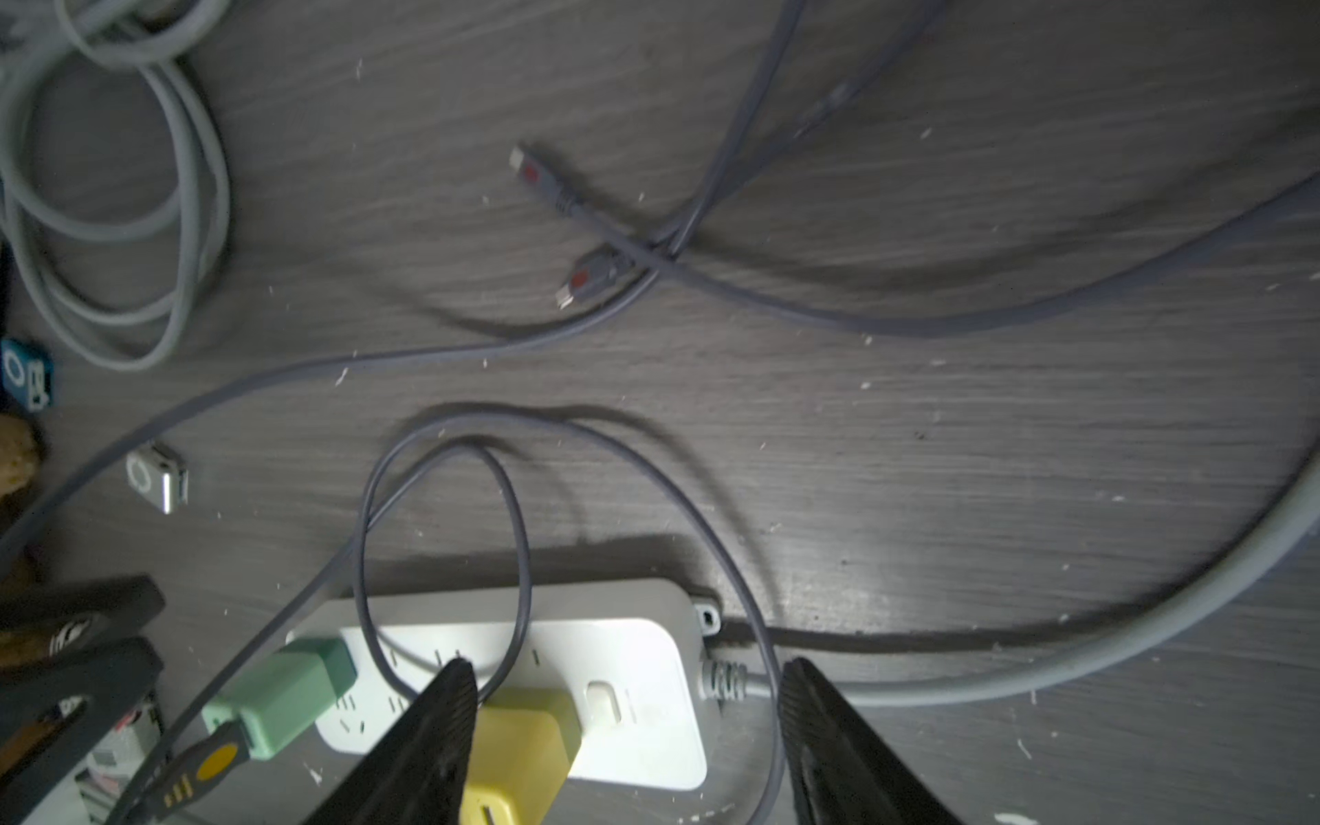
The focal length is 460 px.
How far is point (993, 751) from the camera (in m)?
0.17
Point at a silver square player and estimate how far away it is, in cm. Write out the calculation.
Position in the image: (156, 476)
Opposite edges: (140, 496), (178, 455)
Span in pixels = √((178 - 140)² + (496 - 455)²) = 56 px
Actual span ≈ 3.6 cm
Depth = focal length · actual span / span in pixels = 460 · 3.6 / 56 = 29.6 cm
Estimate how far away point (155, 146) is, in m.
0.23
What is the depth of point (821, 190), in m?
0.15
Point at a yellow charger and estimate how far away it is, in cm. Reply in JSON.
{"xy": [520, 751], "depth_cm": 17.2}
